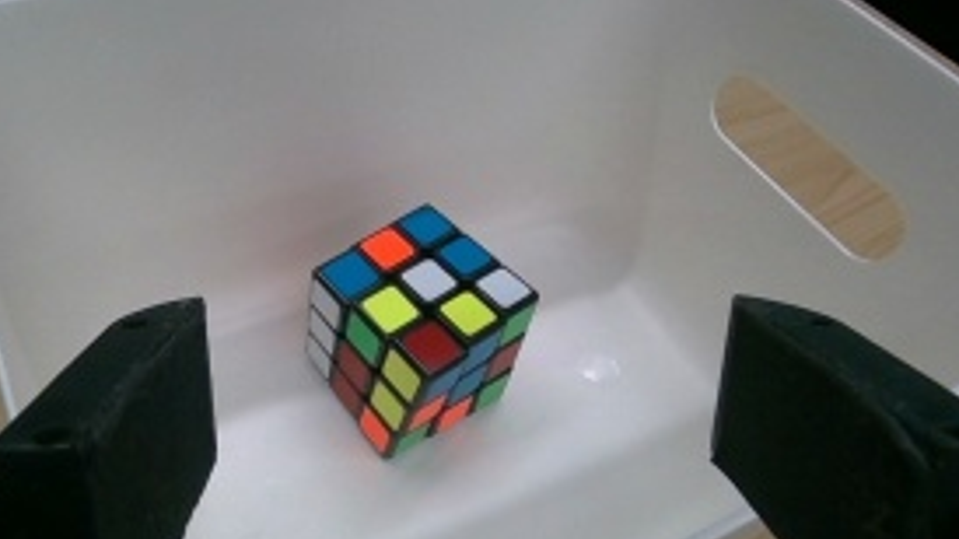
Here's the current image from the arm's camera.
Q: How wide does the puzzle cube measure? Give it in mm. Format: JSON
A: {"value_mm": 75}
